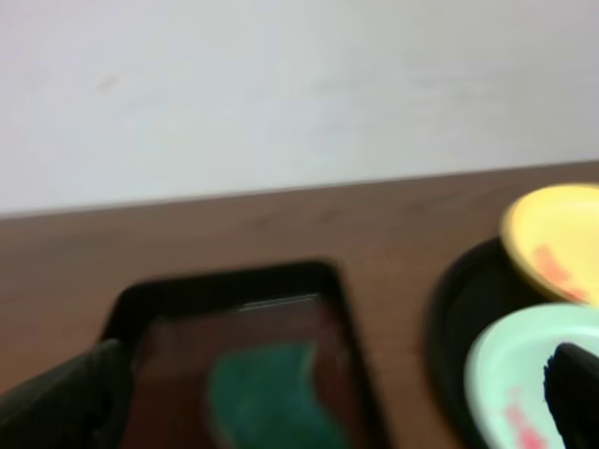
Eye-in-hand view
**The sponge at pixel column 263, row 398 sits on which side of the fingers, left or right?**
left

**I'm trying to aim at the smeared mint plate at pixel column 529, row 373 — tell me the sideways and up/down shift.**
138 millimetres right / 168 millimetres down

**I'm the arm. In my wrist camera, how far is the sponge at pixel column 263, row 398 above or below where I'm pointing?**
152 millimetres down

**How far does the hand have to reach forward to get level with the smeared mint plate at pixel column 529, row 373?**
156 millimetres

